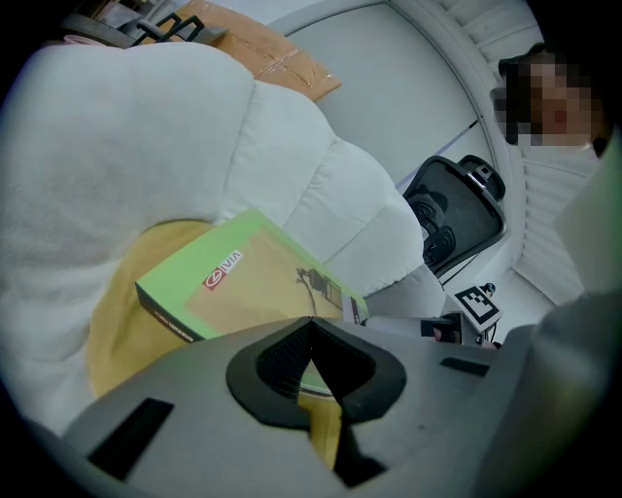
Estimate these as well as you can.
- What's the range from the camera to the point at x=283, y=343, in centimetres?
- 7.2 centimetres
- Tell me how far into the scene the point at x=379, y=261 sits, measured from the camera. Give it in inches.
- 13.3 inches
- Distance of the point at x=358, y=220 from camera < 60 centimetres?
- yes
